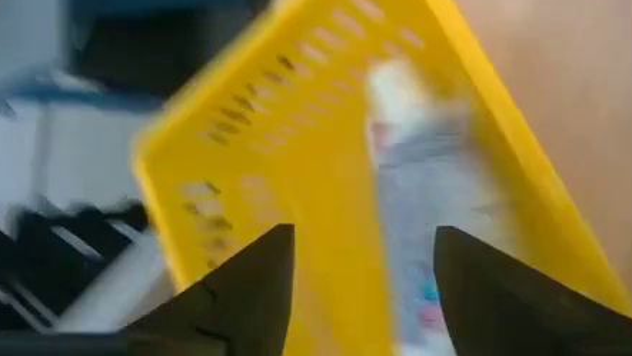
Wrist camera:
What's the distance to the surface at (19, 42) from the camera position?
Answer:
399mm
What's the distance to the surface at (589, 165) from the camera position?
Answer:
131mm
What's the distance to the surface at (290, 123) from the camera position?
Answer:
163mm
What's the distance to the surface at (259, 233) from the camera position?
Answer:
172mm
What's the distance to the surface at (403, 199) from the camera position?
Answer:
128mm
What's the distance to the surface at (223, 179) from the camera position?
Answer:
168mm
